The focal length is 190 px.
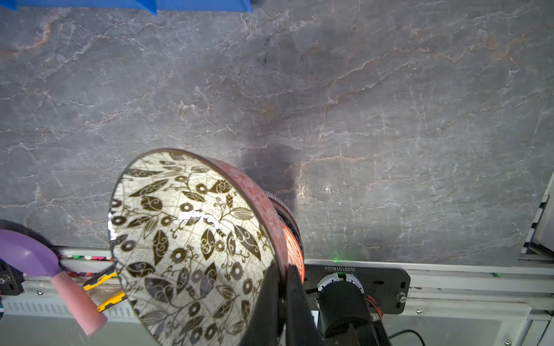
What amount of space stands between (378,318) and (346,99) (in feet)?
1.01

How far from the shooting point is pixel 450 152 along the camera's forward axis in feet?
0.77

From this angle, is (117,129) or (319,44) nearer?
(319,44)

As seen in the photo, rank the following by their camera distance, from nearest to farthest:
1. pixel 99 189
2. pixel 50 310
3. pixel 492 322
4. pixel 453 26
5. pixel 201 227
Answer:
1. pixel 201 227
2. pixel 453 26
3. pixel 99 189
4. pixel 492 322
5. pixel 50 310

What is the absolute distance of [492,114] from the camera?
0.22 m

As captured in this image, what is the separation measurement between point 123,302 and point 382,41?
1.668ft

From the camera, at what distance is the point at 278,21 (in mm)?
206

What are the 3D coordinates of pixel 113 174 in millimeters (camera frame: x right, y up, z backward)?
(-224, -9, -261)

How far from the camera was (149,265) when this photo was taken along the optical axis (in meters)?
0.13

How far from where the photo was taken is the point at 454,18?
0.20 meters

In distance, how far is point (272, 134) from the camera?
23.7 cm

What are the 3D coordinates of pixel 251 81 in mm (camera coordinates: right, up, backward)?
(-33, 92, -222)

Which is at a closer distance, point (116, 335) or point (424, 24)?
point (424, 24)

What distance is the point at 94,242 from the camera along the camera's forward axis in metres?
0.29

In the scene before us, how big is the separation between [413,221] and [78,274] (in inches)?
20.39

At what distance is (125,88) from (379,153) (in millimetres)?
314

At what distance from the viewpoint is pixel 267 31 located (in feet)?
0.69
